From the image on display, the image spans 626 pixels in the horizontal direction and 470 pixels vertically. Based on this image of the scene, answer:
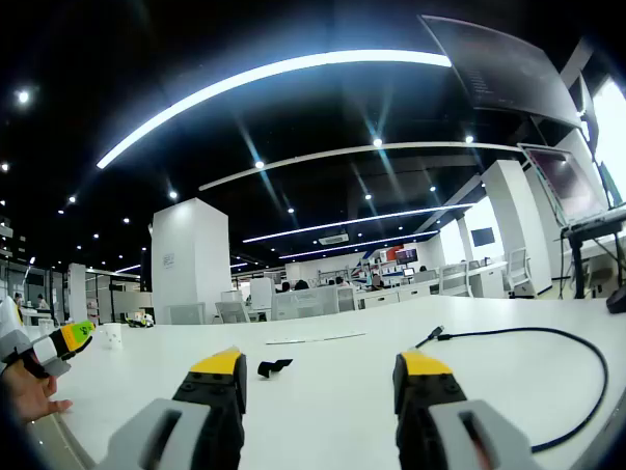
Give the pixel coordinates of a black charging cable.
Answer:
(605, 376)

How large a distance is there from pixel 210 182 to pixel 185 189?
0.659m

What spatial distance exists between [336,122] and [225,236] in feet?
8.788

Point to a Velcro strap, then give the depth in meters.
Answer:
(274, 367), 0.327 meters

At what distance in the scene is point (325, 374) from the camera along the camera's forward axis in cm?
30.0

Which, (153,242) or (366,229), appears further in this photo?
(366,229)

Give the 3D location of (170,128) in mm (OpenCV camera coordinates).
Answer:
(-1776, -1374, 2077)

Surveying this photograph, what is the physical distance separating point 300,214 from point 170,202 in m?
2.910

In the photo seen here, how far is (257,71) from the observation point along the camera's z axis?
4.459 ft

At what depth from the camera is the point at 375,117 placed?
255.5 centimetres

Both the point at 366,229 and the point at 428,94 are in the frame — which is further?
the point at 366,229

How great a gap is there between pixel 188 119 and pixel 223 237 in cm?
217.2

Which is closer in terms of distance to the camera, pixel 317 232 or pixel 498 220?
pixel 498 220

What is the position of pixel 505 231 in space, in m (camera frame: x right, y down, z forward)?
(3.587, -0.141, 2.927)

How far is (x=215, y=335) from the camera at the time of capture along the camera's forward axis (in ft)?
2.588

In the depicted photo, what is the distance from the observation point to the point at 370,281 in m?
5.169

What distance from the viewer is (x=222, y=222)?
3.737 metres

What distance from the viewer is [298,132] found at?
273.6cm

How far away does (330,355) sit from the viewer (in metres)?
0.402
